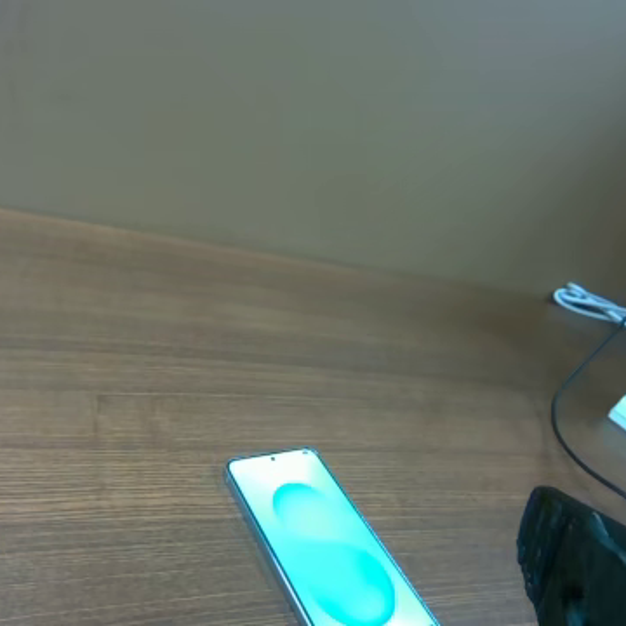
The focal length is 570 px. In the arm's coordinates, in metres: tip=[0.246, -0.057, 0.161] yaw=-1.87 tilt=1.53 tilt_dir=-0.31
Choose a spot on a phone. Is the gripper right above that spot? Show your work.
Phone: pixel (343, 579)
Going straight down, the gripper lands: below the image
Error right in the image ≈ 0.103 m
Error up in the image ≈ 0.129 m
Image right, in the arm's axes = (cos(yaw), sin(yaw)) = (cos(-1.87), sin(-1.87)) = (-0.295, -0.956)
Image up, in the arm's axes = (-sin(yaw), cos(yaw)) = (0.956, -0.295)
Move = error right · image right + error up · image up = 0.103 · (-0.295, -0.956) + 0.129 · (0.956, -0.295) = (0.093, -0.137) m
New position = tip + move = (0.246, -0.057) + (0.093, -0.137) = (0.339, -0.194) m
Length of the move = √(0.093² + (-0.137)²) = 0.166 m
Lined up (within 0.02 m)? 0.166 ≥ 0.02, so no
